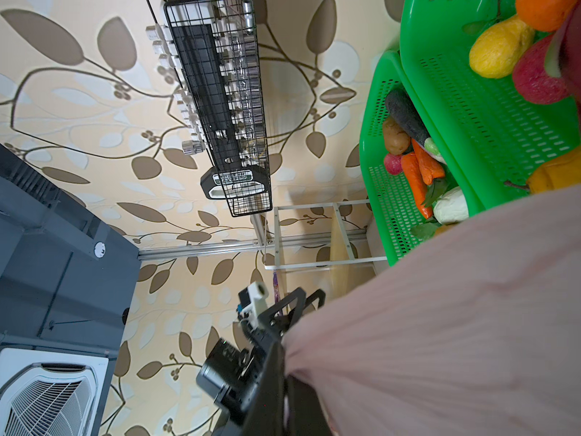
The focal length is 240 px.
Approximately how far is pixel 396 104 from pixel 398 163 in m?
0.123

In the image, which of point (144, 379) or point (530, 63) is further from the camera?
point (144, 379)

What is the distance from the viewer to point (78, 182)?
652 mm

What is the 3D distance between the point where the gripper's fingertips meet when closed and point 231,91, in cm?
30.7

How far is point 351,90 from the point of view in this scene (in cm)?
50.3

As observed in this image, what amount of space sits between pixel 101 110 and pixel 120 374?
0.795 meters

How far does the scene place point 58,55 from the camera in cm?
40.1

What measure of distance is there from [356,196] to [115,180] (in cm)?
71.3

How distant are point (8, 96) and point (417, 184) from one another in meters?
0.802

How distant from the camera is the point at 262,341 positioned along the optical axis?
0.380 meters

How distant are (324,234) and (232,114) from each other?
2.400 ft

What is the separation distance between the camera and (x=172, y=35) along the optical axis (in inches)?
9.40

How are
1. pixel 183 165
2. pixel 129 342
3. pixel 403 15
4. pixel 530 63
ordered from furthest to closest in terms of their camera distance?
pixel 129 342
pixel 183 165
pixel 403 15
pixel 530 63

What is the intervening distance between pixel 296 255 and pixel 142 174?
1.993 feet

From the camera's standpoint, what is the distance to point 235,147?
394 mm

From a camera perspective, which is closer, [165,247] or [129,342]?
[129,342]

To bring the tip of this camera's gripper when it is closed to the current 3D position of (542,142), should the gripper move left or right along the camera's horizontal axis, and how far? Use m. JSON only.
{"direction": "right", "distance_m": 0.252}

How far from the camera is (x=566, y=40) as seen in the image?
0.538 feet

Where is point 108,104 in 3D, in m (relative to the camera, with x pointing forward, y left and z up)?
(0.482, 0.369, 0.215)

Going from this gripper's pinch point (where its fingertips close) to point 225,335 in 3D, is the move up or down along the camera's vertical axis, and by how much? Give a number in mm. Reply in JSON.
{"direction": "down", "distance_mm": 338}

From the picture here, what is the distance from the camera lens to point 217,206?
0.801 m

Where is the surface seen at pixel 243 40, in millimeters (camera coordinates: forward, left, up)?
(265, 53, 184)

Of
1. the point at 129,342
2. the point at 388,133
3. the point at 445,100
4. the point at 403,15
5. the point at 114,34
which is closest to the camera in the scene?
the point at 445,100

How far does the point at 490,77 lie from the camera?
285 millimetres

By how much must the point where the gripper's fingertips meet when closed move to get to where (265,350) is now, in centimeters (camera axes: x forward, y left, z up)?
(28.0, 3.6, -14.0)

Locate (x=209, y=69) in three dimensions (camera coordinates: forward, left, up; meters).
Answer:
(0.285, 0.097, 0.166)

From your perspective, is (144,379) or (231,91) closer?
(231,91)
